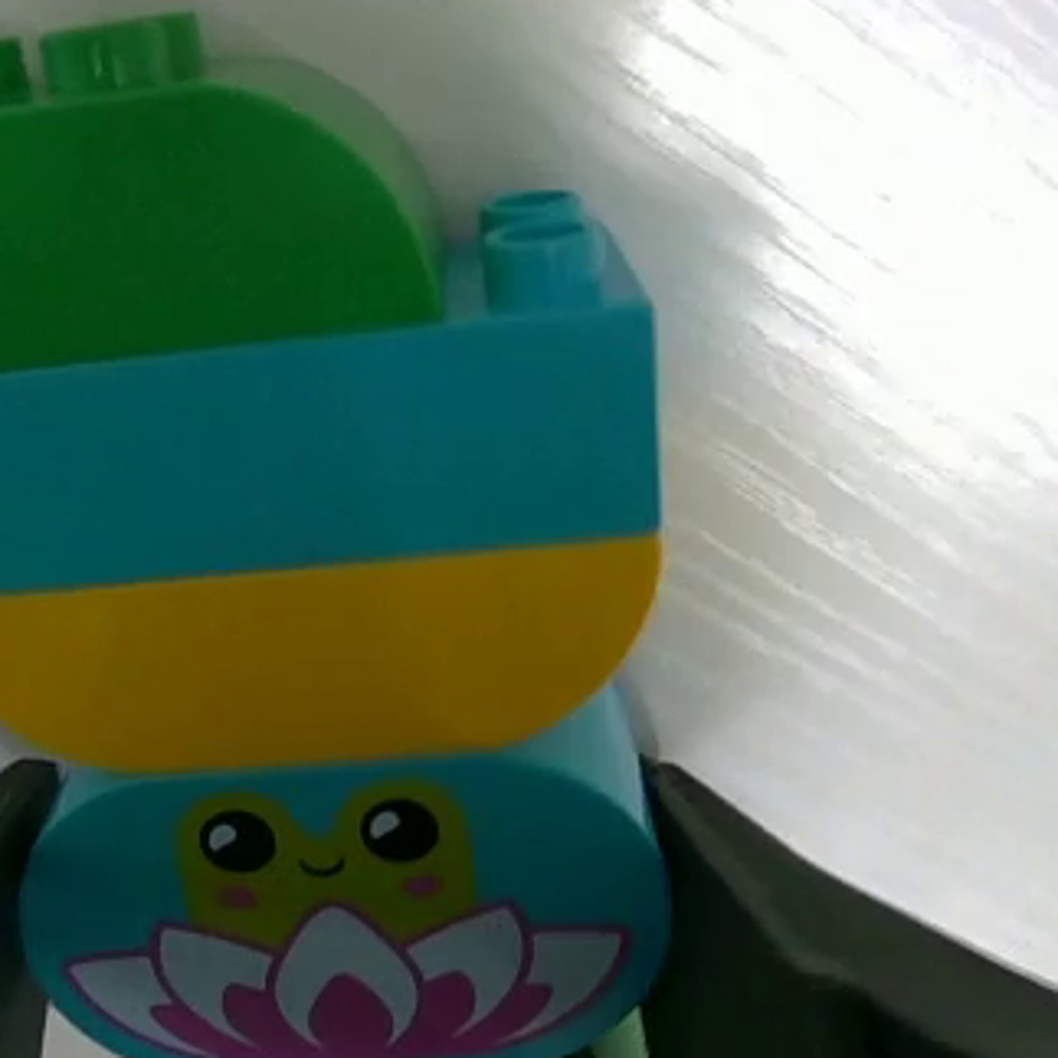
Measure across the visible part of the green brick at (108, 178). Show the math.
Real size ≈ 2.4 cm
Endpoints: (92, 27), (129, 356)
Size in the image = √((129 - 92)² + (356 - 27)²) = 331 px
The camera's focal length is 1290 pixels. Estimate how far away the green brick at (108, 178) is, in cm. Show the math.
Depth = focal length × real size / size in the image = 1290 × 2.4 / 331 = 9.4 cm
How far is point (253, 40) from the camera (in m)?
0.117
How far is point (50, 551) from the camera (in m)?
0.103
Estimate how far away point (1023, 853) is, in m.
0.149
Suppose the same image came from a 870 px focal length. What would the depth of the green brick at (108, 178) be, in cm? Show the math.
Depth = focal length × real size / size in the image = 870 × 2.4 / 331 = 6.3 cm
